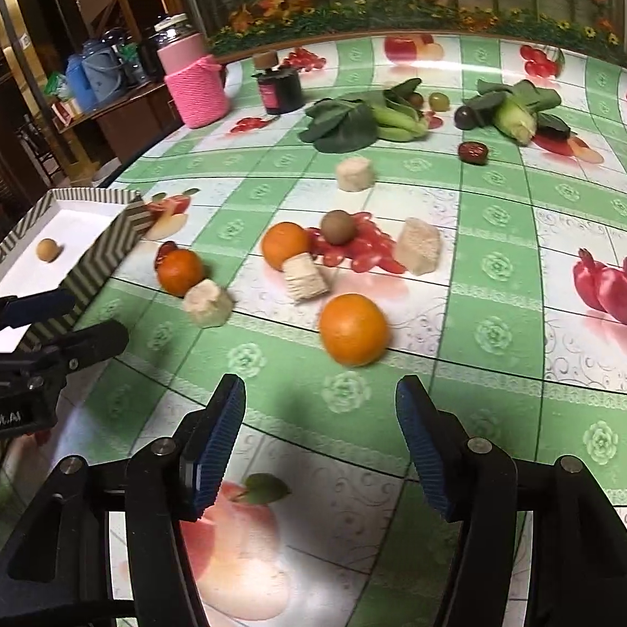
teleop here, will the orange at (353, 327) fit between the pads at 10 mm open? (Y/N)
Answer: N
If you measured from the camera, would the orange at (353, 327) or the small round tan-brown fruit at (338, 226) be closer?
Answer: the orange
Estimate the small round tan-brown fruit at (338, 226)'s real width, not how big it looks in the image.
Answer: 22 mm
